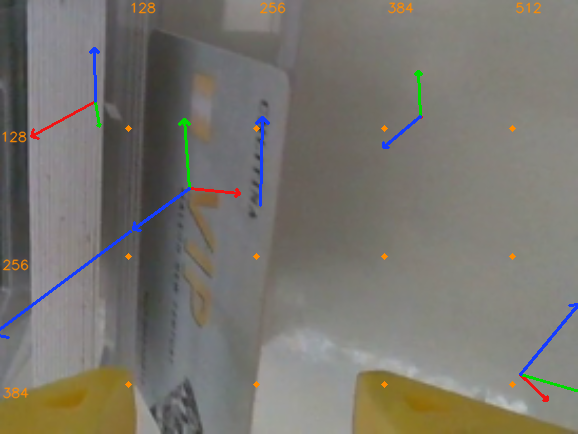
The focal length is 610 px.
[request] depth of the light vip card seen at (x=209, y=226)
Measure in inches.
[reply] 4.3 inches.
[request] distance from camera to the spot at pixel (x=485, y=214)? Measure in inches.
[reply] 5.7 inches.
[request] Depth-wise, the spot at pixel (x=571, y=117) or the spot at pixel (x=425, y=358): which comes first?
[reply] The spot at pixel (x=571, y=117).
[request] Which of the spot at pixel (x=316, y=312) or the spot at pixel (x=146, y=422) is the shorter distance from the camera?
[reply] The spot at pixel (x=316, y=312).
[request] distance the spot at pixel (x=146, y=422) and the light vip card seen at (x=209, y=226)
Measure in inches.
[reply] 4.5 inches.
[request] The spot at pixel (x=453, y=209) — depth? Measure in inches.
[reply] 5.7 inches.
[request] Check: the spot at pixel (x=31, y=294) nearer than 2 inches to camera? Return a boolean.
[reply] False
